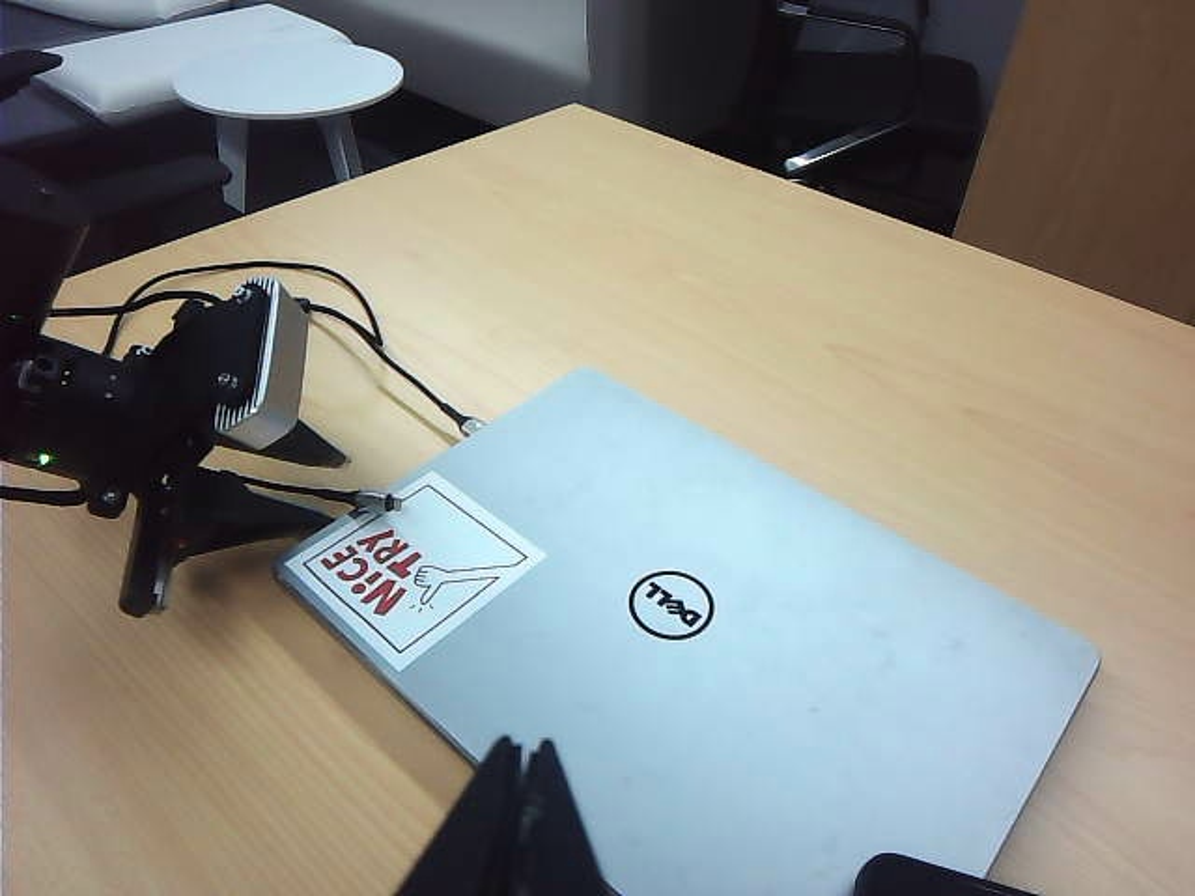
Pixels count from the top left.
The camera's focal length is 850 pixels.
Do you know how wide the sticker at (400, 577) is? -> 0.091 m
What's the range from the camera to the sticker at (400, 577)? -> 0.409 m
